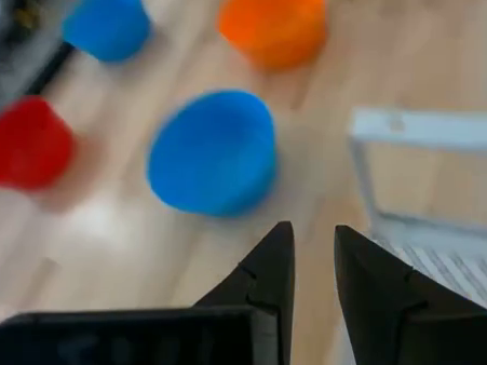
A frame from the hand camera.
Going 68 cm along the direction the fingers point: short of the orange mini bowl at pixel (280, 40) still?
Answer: No.
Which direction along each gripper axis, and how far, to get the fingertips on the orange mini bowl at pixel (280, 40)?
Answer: Move 1.6 cm left, 6.6 cm up and 27.2 cm forward.
